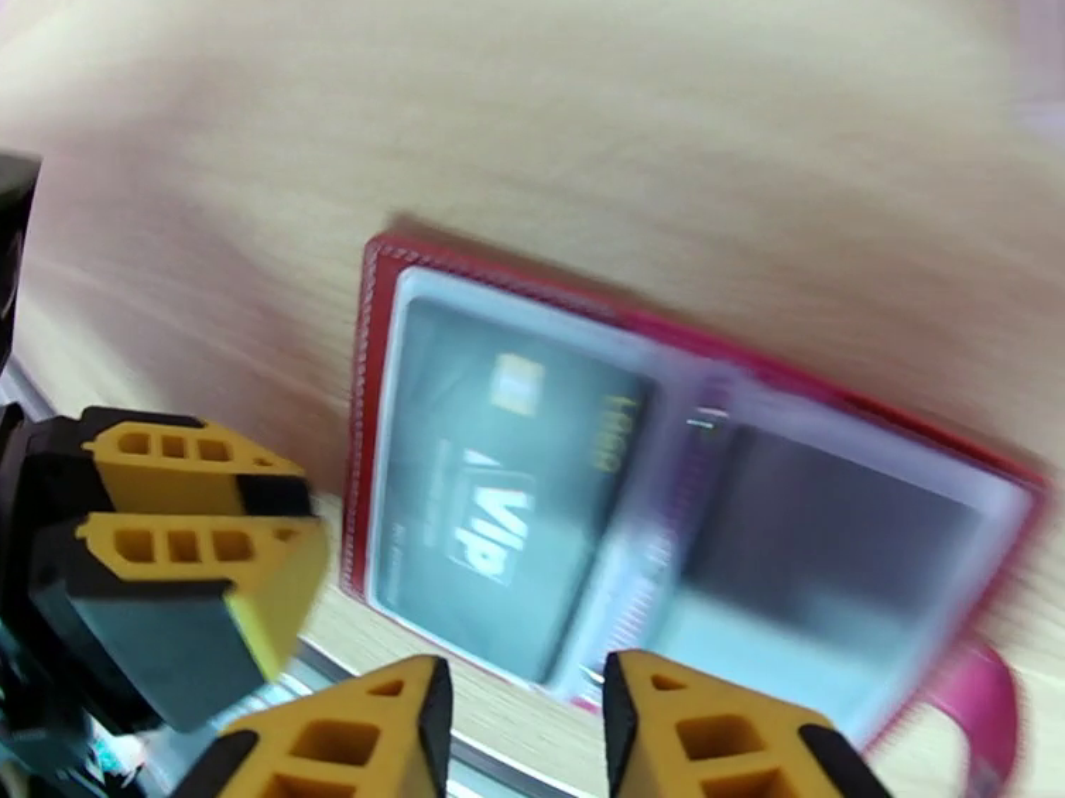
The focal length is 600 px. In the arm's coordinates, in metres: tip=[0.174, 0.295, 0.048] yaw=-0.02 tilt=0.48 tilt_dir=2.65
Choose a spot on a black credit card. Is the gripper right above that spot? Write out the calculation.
Black credit card: at (513, 427)
Going straight down, the gripper lands at: (601, 575)
Offset right in the image ≈ -0.020 m
Offset up in the image ≈ 0.032 m
Image right, in the arm's axes = (cos(yaw), sin(yaw)) = (cos(-0.02), sin(-0.02)) = (1.000, -0.020)
Image up, in the arm's axes = (-sin(yaw), cos(yaw)) = (0.020, 1.000)
Move = offset right × image right + offset up × image up = -0.020 × (1.000, -0.020) + 0.032 × (0.020, 1.000) = (-0.019, 0.032) m
Goal = tip + move = (0.174, 0.295) + (-0.019, 0.032) = (0.155, 0.327) m
Length of the move = √((-0.019)² + 0.032²) = 0.037 m
Lined up (within 0.02 m)? 0.037 ≥ 0.02, so no
